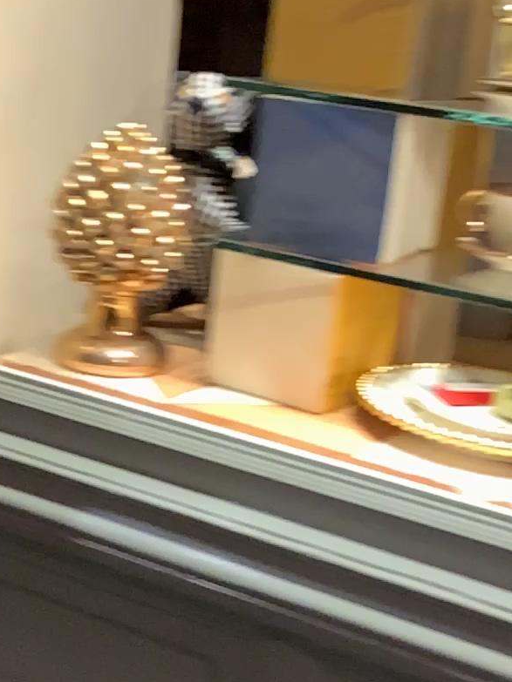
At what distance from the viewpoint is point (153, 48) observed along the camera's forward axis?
1.64 meters

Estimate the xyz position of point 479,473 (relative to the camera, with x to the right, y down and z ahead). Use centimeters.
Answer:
(19, 11, 119)

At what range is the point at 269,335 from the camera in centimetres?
136

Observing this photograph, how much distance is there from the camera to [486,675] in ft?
3.28

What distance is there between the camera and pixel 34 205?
1.47m

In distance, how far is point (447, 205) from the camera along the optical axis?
1.40 meters

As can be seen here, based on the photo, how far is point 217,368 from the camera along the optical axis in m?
1.40

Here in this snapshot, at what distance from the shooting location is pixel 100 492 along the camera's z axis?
45.9 inches

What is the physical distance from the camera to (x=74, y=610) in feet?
3.97

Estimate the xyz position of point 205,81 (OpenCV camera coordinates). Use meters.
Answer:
(-0.05, -0.28, 1.50)

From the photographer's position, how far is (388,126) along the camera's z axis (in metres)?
1.30

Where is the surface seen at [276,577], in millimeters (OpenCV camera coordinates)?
(16, 185, 1079)
